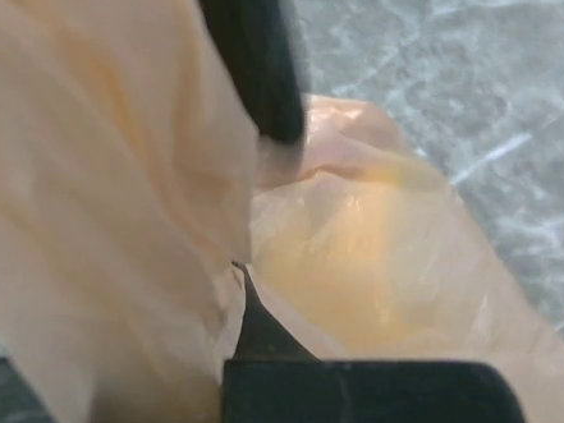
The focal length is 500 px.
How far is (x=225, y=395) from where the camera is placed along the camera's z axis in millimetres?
33

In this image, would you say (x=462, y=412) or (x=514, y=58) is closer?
(x=462, y=412)

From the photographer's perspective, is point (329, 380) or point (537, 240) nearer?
point (329, 380)

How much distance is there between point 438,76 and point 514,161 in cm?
9.4

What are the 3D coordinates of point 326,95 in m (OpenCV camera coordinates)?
(0.036, -0.097, 0.421)

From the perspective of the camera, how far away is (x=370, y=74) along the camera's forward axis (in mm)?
414

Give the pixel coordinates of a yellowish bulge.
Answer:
[374,249]

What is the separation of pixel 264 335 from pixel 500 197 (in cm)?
27.9

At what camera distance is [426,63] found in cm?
39.8

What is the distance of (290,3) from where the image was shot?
0.49 m

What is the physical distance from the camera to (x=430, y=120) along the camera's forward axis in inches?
14.65

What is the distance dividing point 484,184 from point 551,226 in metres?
0.05

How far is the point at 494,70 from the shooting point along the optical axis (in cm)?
37.2

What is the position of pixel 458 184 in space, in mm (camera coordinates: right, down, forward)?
(116, -18, 341)

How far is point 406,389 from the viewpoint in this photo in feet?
0.11

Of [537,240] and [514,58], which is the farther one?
[514,58]

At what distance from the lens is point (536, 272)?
0.30 m

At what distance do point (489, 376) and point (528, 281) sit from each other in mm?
293
